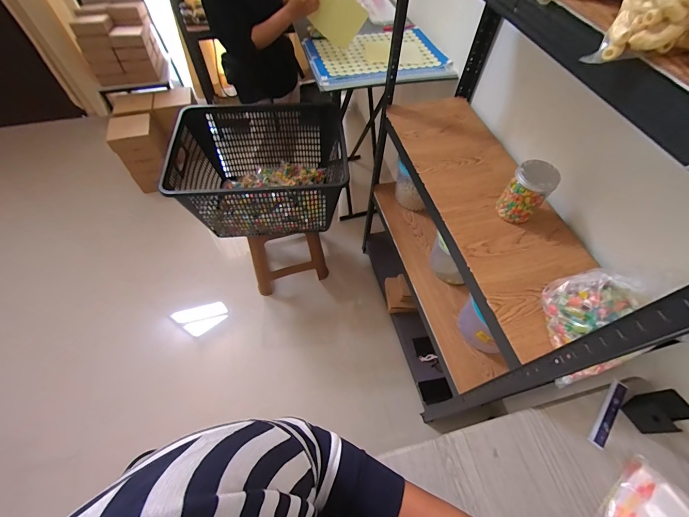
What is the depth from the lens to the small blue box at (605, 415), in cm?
62.4
